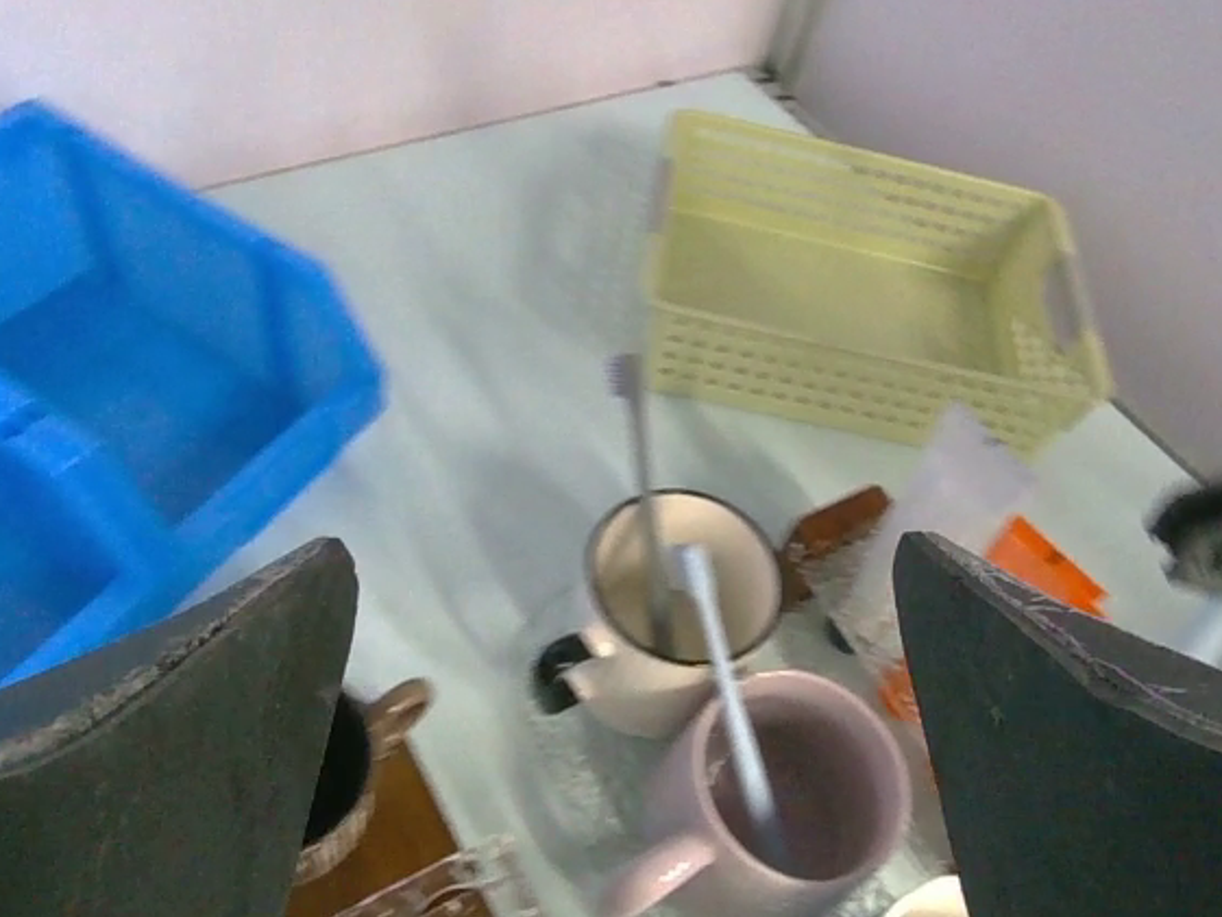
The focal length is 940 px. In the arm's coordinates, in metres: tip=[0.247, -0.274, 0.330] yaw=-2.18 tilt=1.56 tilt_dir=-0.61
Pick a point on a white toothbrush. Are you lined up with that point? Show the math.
White toothbrush: pixel (691, 556)
Where the gripper would land if it went straight down: below the image
Error right in the image ≈ 0.063 m
Error up in the image ≈ 0.127 m
Image right, in the arm's axes = (cos(yaw), sin(yaw)) = (cos(-2.18), sin(-2.18)) = (-0.572, -0.820)
Image up, in the arm's axes = (-sin(yaw), cos(yaw)) = (0.820, -0.572)
Move = error right · image right + error up · image up = 0.063 · (-0.572, -0.820) + 0.127 · (0.820, -0.572) = (0.068, -0.124) m
Goal = tip + move = (0.247, -0.274) + (0.068, -0.124) = (0.315, -0.398) m
Length of the move = √(0.068² + (-0.124)²) = 0.141 m
Lined up (within 0.02 m)? 0.141 ≥ 0.02, so no
